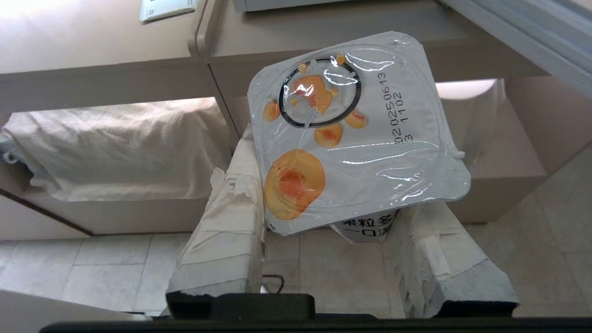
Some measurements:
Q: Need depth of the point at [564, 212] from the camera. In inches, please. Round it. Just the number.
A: 47
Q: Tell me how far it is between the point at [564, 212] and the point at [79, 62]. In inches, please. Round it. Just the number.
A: 65
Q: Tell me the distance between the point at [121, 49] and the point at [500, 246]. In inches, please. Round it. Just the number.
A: 54
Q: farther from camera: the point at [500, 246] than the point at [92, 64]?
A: yes
